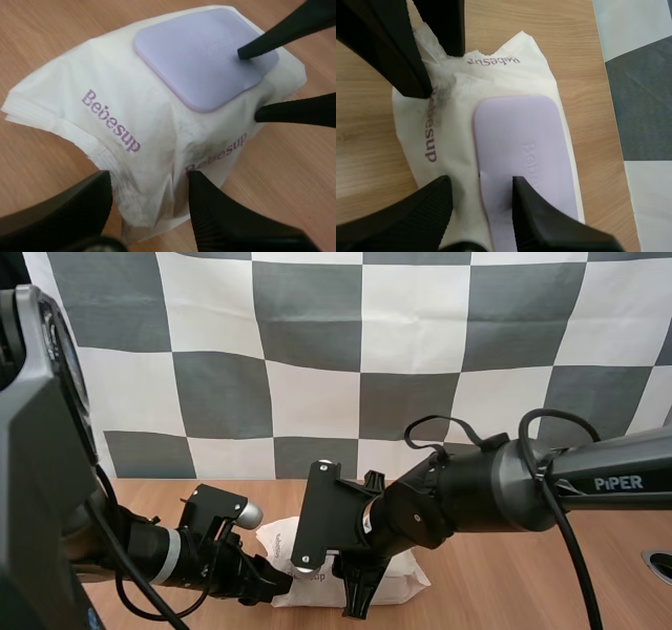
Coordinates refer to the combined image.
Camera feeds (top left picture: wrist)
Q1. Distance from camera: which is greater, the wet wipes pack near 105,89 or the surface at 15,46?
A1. the surface at 15,46

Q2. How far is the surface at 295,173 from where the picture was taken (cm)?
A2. 20.5 cm

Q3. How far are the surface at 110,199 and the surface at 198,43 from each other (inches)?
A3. 4.6 in

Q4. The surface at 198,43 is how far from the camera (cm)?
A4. 13.3 cm

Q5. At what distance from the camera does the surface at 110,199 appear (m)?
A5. 0.131 m

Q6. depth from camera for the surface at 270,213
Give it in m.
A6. 0.174 m

